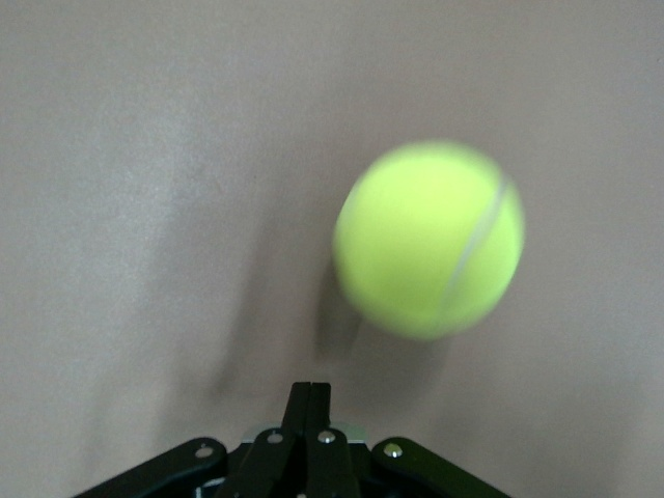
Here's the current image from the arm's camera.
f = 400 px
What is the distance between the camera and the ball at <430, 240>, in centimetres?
approx. 12.3 centimetres

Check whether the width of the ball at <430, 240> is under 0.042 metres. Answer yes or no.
no

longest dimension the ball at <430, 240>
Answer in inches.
approx. 3.5 inches

